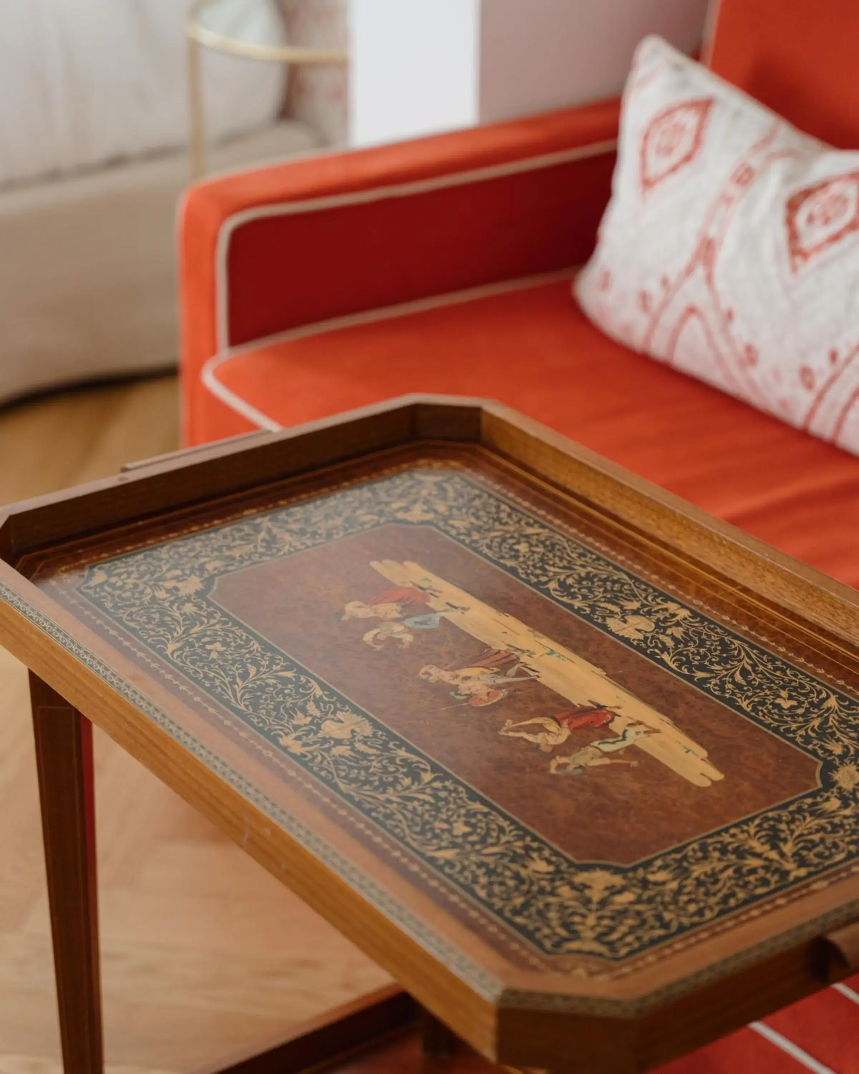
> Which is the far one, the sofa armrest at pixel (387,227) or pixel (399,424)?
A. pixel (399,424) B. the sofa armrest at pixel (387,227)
B. the sofa armrest at pixel (387,227)
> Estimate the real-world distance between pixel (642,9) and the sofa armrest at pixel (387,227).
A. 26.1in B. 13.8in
A. 26.1in
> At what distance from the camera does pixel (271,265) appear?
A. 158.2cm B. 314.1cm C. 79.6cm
B. 314.1cm
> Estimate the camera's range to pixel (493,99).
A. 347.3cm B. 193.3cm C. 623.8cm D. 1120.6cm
A. 347.3cm
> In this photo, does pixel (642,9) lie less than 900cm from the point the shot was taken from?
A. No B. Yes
B. Yes
